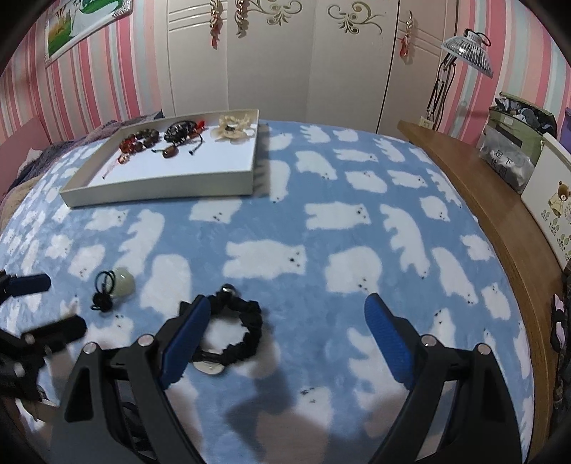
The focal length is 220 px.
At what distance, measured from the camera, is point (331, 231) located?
0.22 meters

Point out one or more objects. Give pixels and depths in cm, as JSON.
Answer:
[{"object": "black ruffled fabric scrunchie", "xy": [232, 335], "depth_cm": 15.1}]

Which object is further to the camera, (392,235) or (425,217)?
(425,217)

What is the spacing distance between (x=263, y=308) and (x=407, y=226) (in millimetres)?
189

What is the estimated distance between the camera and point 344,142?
1.194ft

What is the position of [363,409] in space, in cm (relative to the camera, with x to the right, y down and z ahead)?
(5.6, 12.6, 11.4)

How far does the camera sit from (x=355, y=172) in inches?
11.71

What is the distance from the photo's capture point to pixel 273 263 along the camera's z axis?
0.20 m

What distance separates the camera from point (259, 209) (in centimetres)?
24.2

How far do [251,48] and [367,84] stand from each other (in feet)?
1.95

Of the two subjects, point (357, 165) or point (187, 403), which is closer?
point (187, 403)

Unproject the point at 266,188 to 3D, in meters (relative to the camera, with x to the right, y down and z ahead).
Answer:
(-0.024, -0.056, 0.265)

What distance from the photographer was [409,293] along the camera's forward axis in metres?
0.18

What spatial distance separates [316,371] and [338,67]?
1.15m

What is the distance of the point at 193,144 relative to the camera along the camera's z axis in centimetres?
34.2

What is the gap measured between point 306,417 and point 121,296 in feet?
0.62

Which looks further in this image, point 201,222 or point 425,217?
point 425,217

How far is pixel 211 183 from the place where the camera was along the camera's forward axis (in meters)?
0.24
